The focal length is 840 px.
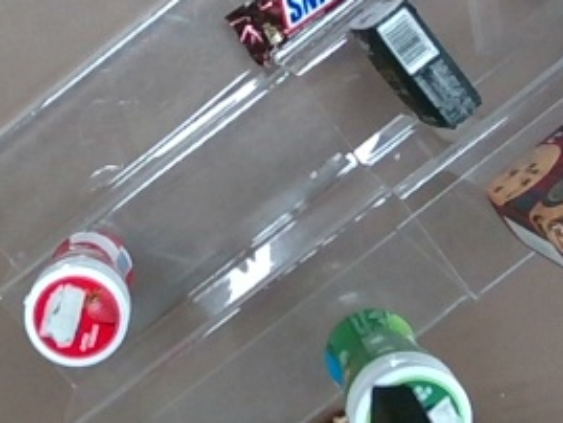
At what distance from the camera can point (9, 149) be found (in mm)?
565

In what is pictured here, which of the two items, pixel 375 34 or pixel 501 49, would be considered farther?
pixel 501 49

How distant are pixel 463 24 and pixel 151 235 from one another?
266 mm

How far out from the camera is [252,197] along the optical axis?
0.596 m

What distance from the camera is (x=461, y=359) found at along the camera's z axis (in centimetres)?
64.0

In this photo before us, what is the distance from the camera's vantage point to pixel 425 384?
0.386m

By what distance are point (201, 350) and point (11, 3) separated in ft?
0.880

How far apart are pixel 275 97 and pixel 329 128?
0.149 ft

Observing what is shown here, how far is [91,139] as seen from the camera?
57.1cm

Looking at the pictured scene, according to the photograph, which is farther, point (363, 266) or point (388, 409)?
point (363, 266)

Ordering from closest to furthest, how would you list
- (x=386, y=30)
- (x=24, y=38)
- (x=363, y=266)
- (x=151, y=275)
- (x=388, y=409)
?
1. (x=388, y=409)
2. (x=386, y=30)
3. (x=363, y=266)
4. (x=24, y=38)
5. (x=151, y=275)

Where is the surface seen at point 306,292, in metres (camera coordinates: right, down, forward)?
(0.014, 0.047, 0.507)

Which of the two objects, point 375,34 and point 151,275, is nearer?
point 375,34

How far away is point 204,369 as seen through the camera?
0.523m

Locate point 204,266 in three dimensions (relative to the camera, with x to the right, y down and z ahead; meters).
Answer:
(-0.056, 0.039, 0.603)

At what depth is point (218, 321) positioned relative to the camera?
0.520 metres

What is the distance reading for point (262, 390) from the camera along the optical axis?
0.532m

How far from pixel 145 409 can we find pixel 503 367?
0.894 feet

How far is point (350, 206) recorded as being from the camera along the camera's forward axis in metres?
0.545

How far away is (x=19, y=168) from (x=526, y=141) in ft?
1.153

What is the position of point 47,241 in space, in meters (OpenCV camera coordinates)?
(-0.165, 0.022, 0.580)

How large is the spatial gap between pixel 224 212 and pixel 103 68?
0.134m

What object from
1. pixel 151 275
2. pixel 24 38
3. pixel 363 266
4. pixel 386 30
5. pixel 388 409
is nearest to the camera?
pixel 388 409
